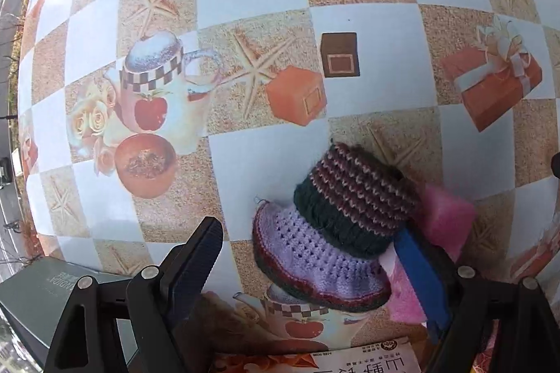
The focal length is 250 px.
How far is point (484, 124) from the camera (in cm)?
13.2
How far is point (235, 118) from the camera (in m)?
0.131
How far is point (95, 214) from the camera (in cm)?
14.0
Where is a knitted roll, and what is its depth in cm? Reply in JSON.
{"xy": [358, 200], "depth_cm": 10.7}
